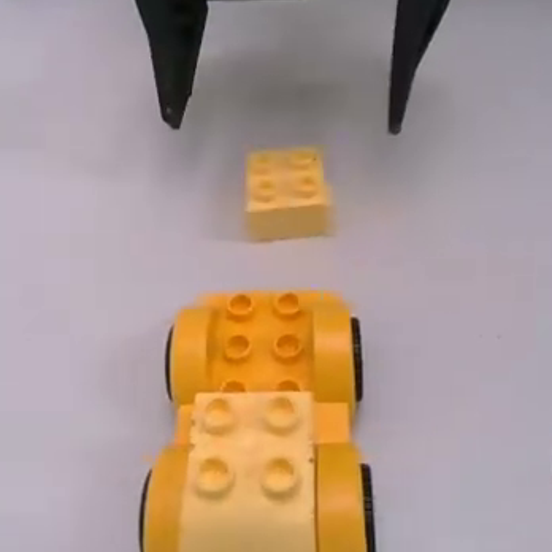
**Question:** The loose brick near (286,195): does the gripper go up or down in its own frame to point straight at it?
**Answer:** down

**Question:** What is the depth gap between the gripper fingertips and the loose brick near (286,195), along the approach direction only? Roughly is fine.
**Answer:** around 16 centimeters

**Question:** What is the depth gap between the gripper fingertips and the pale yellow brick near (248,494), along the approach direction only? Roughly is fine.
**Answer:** around 3 centimeters

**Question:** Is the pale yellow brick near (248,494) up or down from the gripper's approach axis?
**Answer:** down

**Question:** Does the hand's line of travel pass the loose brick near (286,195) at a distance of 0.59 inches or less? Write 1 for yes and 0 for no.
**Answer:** 0

